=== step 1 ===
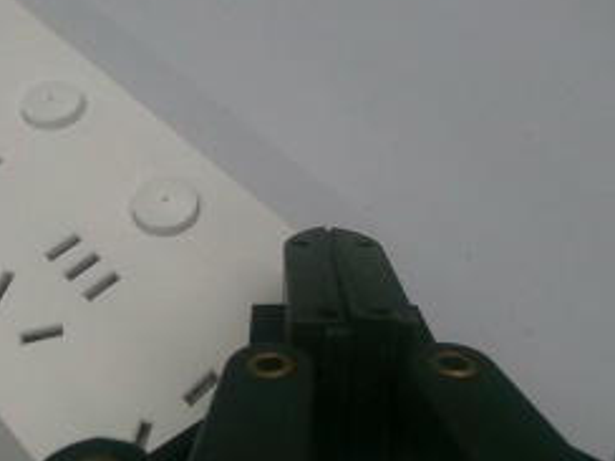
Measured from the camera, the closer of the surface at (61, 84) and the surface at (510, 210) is the surface at (61, 84).
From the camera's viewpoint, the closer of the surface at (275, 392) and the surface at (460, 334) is the surface at (275, 392).
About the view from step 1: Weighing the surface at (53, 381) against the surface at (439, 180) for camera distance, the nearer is the surface at (53, 381).
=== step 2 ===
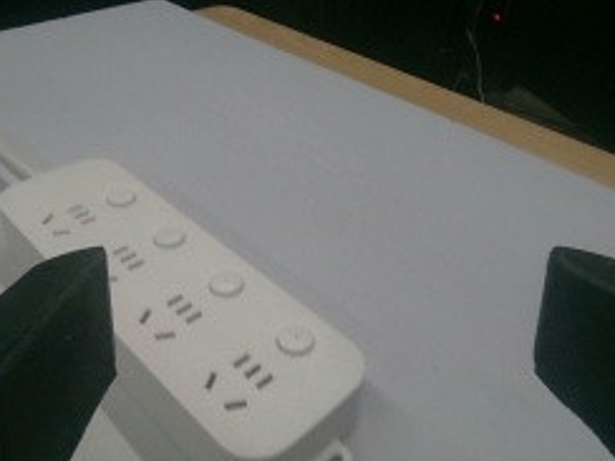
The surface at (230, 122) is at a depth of 42.3 centimeters.
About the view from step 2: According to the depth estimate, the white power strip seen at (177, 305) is 22.2 centimeters from the camera.
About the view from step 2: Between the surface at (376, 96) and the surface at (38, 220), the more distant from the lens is the surface at (376, 96).
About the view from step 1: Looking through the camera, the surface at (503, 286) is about 16.1 centimeters away.
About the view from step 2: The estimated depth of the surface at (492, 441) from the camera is 22.6 centimeters.
